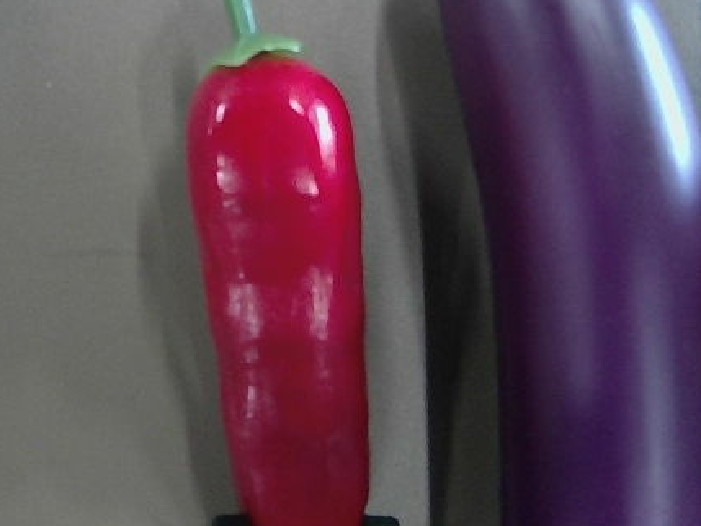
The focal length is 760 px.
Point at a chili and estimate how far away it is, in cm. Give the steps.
Location: (276, 298)
Opposite edges: (201, 258), (362, 246)
Size in the image = sqrt((362 - 201)**2 + (258 - 246)**2) = 161 px
True size ~ 3.2 cm
Depth = focal length * true size / size in the image = 760 * 3.2 / 161 = 15.1 cm
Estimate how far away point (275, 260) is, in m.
0.14
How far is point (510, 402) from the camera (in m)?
0.15
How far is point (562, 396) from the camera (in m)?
0.14
